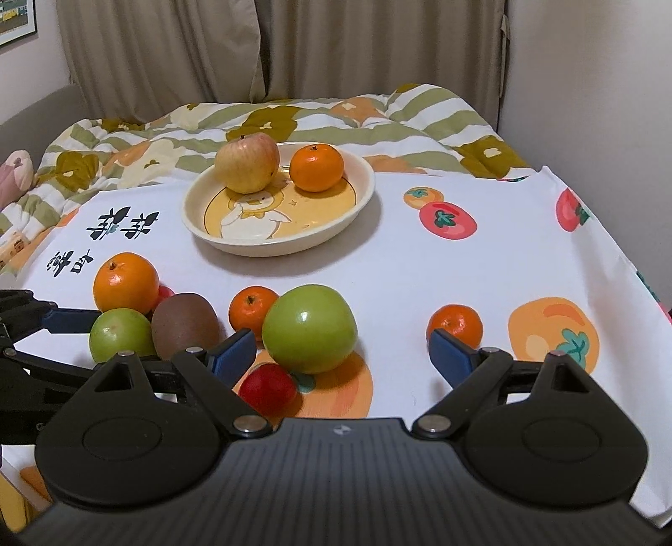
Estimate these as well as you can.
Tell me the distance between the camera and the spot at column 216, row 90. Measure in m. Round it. 1.17
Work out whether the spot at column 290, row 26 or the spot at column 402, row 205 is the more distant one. spot at column 290, row 26
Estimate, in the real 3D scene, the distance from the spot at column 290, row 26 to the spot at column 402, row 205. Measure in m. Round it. 1.16
